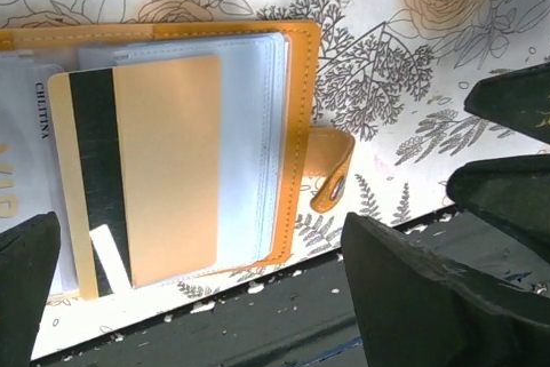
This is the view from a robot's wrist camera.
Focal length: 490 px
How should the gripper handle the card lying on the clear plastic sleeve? Grip it lightly by its opposite edges so that it doesn't bend and the stripe isn't scratched.
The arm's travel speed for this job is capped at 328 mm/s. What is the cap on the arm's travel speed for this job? 328 mm/s
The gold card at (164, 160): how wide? 5.6 centimetres
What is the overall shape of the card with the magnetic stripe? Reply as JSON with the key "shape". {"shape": "rectangle"}
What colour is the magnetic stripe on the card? Black
